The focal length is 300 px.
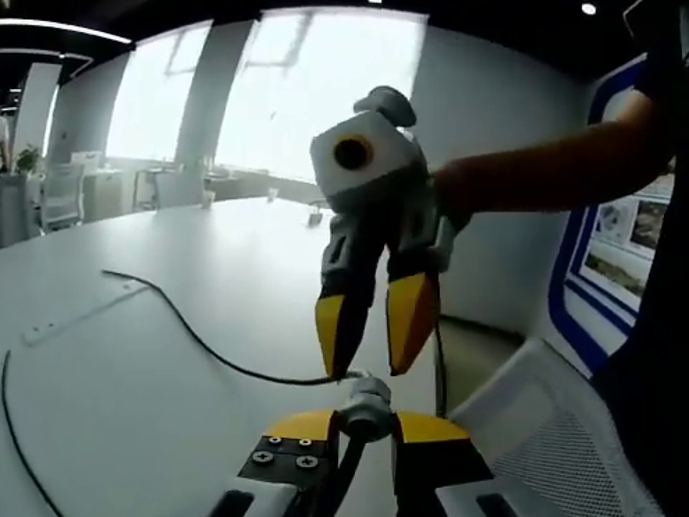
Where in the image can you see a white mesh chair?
[568, 457]

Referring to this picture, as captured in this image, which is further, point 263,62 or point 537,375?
point 263,62

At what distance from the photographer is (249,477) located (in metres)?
0.06

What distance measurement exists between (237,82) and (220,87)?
0.738 feet

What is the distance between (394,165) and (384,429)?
0.16 meters

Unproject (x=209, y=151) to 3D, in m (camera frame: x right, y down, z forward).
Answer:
(-1.501, -1.200, 2.889)

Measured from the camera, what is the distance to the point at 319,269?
0.84 meters

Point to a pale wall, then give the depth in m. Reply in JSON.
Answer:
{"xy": [505, 257], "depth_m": 2.189}

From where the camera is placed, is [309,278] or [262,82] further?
[262,82]

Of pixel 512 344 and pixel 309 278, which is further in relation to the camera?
pixel 512 344

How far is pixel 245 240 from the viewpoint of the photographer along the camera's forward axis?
969mm

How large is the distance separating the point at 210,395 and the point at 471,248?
7.624ft

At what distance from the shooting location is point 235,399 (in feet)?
1.03

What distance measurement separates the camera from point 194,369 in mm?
341

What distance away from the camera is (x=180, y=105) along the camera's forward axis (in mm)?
2907

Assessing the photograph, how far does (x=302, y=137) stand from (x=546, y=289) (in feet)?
8.41

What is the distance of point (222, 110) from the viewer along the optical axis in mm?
2752

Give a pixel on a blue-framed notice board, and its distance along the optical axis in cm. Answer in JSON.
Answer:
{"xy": [596, 248], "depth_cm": 141.5}

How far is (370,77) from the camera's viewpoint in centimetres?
224.8

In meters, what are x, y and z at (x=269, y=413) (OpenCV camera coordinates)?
(-0.092, 0.180, 0.307)
